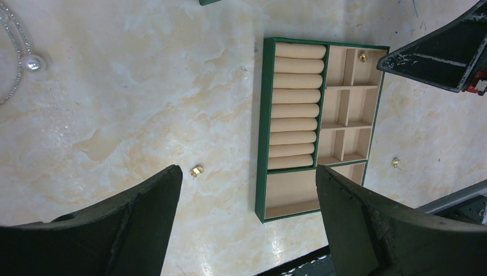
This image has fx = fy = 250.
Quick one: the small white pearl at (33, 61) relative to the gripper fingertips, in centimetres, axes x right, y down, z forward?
(-17.4, -8.1, 5.0)

